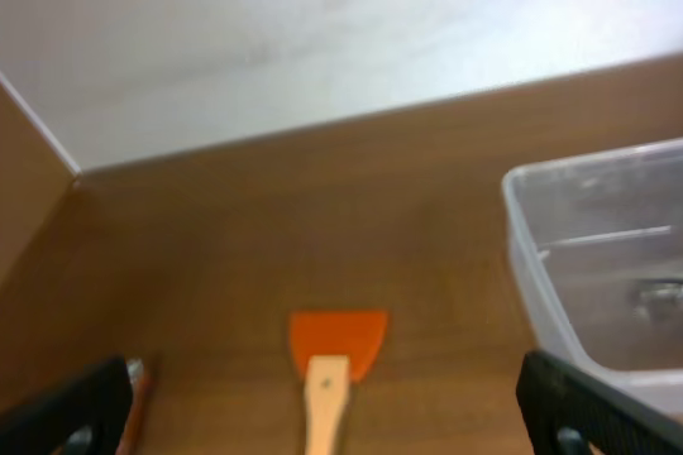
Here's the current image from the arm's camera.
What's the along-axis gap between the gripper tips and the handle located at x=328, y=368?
0.193 m
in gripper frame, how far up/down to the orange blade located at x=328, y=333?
down by 0.188 m
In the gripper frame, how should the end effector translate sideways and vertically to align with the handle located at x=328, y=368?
right by 0.001 m, then down by 0.191 m
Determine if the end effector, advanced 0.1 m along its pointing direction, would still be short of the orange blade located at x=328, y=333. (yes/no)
yes
